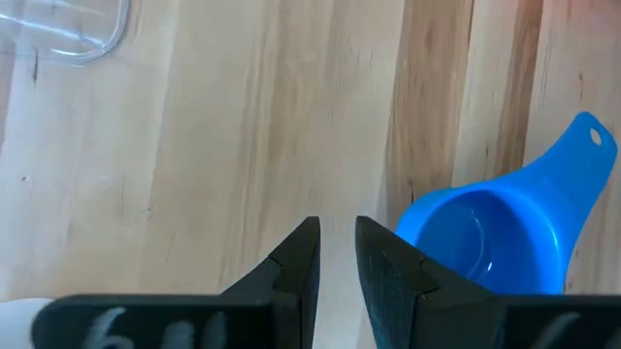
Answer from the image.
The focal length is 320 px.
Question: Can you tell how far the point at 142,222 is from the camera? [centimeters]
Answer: Somewhere near 18.4 cm.

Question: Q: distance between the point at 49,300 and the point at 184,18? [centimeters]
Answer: I get 18.3 cm.

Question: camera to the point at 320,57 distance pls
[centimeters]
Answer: Around 19.0 cm.

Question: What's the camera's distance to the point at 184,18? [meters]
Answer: I'd estimate 0.187 m.

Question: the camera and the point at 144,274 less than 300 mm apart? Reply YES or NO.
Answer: YES

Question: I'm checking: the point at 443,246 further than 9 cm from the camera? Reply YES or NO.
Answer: YES

